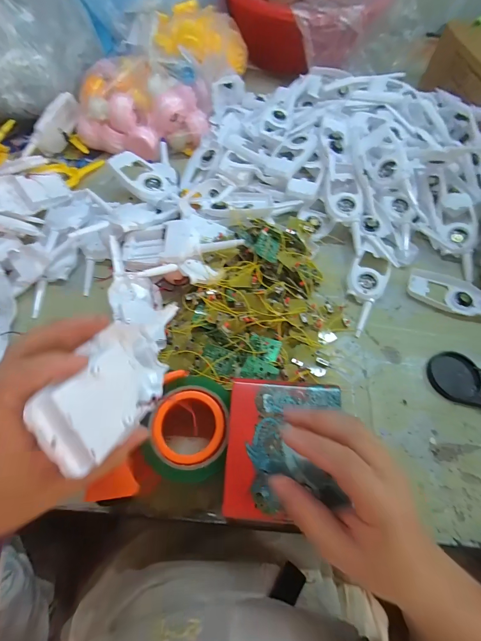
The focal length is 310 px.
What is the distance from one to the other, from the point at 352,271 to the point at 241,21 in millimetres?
646

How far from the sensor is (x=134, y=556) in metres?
0.377

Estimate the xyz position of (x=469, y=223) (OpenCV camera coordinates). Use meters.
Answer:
(0.375, -0.160, 0.503)

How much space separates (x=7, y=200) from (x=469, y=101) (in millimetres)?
853

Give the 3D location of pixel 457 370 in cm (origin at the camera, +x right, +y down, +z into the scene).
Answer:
(29.3, 6.7, 41.3)

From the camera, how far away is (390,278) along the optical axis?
0.473 m

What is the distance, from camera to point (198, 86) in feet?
1.919

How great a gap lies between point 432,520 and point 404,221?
42.3 centimetres

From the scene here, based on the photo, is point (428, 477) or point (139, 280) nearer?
point (428, 477)

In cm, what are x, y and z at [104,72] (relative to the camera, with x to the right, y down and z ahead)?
(-24.8, -45.4, 55.9)

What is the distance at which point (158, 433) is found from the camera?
11.98 inches

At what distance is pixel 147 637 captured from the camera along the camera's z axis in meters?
0.250

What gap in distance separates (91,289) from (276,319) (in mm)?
275

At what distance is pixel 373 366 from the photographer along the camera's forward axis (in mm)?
415

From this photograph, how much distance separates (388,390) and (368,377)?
0.099ft

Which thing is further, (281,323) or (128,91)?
(128,91)

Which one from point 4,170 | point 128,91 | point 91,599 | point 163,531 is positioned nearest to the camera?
point 91,599

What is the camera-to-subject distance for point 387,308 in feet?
1.514

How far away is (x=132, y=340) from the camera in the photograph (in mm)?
240

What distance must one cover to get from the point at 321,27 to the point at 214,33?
0.709 ft

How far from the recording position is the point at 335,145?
1.677 feet

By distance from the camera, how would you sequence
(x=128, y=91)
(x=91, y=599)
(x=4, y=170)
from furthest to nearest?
(x=128, y=91) > (x=4, y=170) > (x=91, y=599)

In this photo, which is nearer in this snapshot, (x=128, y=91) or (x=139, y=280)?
(x=139, y=280)
